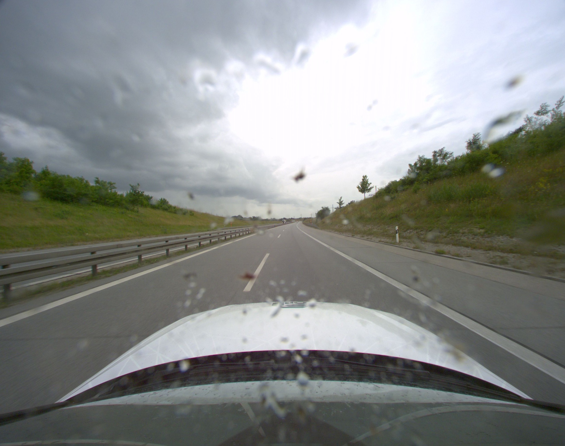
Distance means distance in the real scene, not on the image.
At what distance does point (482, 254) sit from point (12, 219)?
112 feet

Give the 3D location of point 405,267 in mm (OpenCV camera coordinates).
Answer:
(3877, 1473, 6907)

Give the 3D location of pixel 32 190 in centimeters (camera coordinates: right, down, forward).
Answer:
(-3295, -402, 2743)

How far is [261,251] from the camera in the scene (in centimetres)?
1145

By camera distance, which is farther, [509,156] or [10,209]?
[10,209]

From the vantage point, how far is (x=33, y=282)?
6.58 metres

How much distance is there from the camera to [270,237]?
2239cm

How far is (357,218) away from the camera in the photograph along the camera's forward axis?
32.9m

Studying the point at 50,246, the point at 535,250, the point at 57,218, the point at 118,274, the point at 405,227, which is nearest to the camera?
the point at 118,274

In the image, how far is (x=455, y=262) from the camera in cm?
756

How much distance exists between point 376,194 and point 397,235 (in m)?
30.7

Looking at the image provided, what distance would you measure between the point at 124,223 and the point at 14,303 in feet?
106

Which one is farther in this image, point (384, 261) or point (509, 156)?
point (509, 156)

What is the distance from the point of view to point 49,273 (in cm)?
499

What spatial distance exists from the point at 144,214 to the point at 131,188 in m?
5.41

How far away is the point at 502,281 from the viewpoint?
210 inches

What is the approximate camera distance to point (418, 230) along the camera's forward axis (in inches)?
570

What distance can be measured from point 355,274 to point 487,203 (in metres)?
11.3

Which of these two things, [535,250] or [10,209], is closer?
[535,250]

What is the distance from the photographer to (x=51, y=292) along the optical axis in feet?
16.1

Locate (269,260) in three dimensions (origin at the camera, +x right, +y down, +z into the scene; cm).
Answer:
(-68, 155, 854)

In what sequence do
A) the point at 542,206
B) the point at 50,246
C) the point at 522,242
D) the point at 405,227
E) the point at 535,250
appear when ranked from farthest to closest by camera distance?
the point at 50,246 > the point at 405,227 > the point at 542,206 > the point at 522,242 > the point at 535,250

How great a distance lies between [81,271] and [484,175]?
26.1 meters
